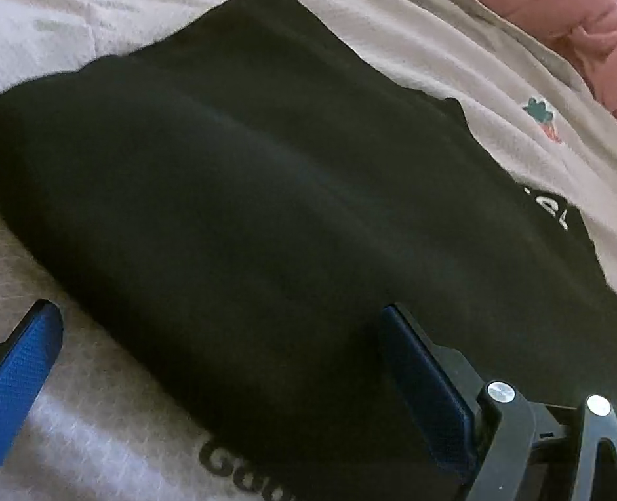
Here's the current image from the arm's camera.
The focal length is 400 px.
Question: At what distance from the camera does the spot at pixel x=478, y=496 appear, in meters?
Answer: 0.054 m.

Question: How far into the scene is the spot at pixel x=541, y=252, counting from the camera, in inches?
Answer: 8.1 in.

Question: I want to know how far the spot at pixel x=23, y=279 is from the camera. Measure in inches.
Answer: 4.1 in.

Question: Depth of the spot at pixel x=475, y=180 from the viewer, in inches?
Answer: 8.2 in.

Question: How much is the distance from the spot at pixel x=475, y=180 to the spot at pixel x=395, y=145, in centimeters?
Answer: 5.5 cm.

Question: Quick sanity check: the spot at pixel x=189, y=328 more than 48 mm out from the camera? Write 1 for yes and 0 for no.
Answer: 1

